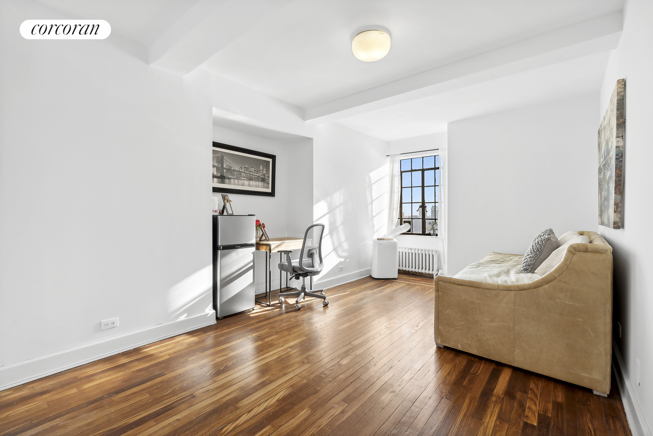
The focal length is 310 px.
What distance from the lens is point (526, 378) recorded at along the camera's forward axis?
225cm

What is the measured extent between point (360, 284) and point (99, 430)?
13.2 ft

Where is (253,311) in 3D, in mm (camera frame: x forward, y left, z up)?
(3826, 896, -1142)

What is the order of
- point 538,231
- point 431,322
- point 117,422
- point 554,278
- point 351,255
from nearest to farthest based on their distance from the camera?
1. point 117,422
2. point 554,278
3. point 431,322
4. point 538,231
5. point 351,255

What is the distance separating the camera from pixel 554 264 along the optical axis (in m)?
2.44

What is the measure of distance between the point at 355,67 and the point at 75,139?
8.55 feet

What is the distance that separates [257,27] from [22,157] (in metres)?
1.99

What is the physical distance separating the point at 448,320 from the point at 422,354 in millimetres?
360

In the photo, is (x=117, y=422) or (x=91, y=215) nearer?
(x=117, y=422)

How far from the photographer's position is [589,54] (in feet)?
8.75

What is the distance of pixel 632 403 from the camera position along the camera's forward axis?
177 centimetres

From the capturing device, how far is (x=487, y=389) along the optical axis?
2.10m

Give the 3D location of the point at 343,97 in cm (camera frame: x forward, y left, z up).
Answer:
(409, -23, 158)

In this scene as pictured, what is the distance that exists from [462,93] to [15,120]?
439 cm

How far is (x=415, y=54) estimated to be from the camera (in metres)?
2.99

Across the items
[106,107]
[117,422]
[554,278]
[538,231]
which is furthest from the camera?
[538,231]

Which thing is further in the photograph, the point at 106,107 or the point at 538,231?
the point at 538,231

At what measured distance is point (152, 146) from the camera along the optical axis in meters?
2.91

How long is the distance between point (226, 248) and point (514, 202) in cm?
407

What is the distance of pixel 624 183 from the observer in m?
2.20

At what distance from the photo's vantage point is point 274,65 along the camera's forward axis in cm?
324

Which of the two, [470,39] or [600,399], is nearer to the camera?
[600,399]

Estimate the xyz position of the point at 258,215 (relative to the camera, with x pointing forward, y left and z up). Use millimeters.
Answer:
(4688, 1026, 43)
